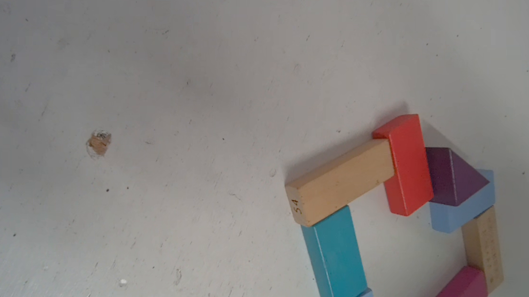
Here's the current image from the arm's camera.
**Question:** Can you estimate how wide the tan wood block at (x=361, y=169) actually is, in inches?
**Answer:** 1.1 in

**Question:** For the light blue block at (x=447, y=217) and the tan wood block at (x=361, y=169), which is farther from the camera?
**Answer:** the light blue block

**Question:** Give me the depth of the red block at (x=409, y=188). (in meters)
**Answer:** 0.228 m

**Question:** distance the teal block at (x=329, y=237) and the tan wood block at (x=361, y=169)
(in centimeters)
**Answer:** 4.6 cm

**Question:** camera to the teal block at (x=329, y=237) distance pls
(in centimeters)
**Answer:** 20.4 cm

